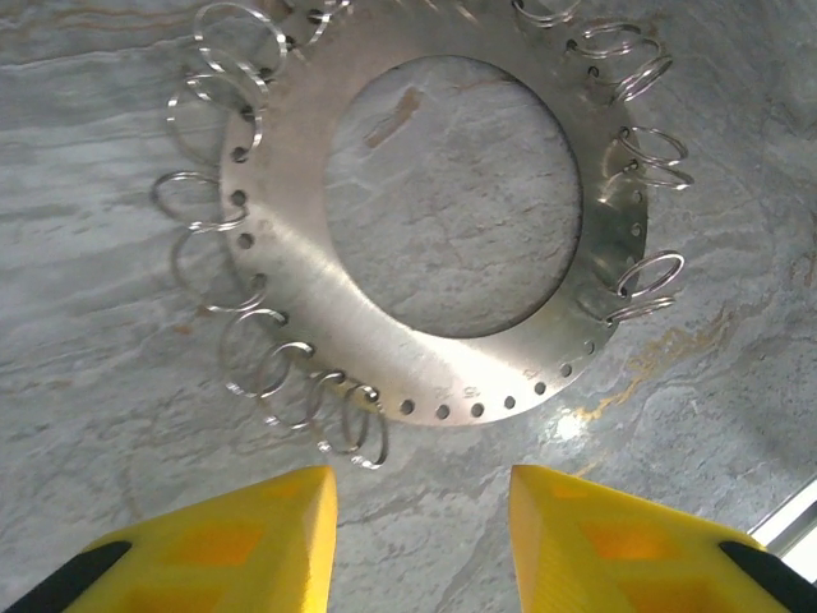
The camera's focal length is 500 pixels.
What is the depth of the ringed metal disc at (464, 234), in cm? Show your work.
Real size ≈ 13.0 cm
Edges: (323, 36), (570, 383)
Apparent size = √((570 - 323)² + (383 - 36)²) = 426 px
Distance = focal length × real size / apparent size = 500 × 13.0 / 426 = 15.3 cm
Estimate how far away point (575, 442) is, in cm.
16.9
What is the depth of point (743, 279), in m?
0.19
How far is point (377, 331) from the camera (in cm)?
14.7
